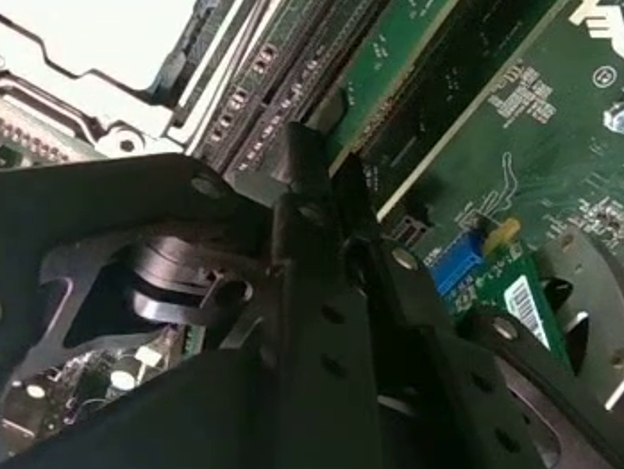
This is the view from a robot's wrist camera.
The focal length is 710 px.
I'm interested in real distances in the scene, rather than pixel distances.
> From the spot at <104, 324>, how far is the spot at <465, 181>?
about 11.1 cm
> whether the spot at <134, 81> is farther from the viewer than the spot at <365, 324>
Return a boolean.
true
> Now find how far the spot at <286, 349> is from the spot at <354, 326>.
about 1.4 cm
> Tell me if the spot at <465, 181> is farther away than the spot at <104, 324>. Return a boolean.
true
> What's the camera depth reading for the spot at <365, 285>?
about 12.6 cm
